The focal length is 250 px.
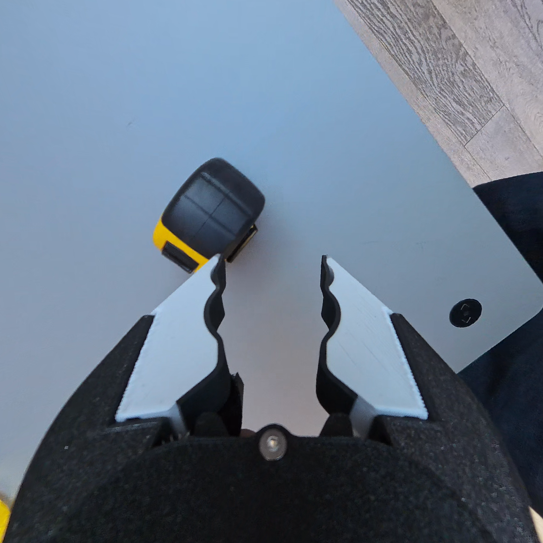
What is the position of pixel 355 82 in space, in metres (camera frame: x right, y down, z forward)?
(0.067, -0.148, 0.204)

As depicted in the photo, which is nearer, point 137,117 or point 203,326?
point 203,326

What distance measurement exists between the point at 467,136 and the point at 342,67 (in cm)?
97.8

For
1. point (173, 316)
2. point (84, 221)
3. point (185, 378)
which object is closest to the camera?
point (185, 378)

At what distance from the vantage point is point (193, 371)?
0.07 meters

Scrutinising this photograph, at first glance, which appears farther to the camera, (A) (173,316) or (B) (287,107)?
(B) (287,107)

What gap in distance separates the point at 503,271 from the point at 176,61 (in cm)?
35.4

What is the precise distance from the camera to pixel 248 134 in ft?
0.70

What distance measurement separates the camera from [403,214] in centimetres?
23.5

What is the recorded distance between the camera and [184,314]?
0.299 ft

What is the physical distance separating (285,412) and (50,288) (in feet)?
0.94

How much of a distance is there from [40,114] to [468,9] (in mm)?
1177

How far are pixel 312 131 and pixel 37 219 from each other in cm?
25.2

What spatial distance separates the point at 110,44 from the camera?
0.19 m

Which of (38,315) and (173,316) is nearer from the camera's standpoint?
(173,316)

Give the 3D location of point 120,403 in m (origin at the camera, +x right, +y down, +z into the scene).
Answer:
(-0.037, 0.033, 0.062)

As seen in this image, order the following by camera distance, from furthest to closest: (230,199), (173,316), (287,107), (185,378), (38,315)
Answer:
(38,315), (287,107), (230,199), (173,316), (185,378)

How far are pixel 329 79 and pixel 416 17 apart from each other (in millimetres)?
939

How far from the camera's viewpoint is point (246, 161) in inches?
8.65

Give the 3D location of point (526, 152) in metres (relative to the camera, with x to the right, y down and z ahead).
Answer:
(0.913, -0.421, 0.900)

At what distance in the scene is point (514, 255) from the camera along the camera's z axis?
0.819 ft

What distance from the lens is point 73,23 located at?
0.19 meters

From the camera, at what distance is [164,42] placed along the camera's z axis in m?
0.20
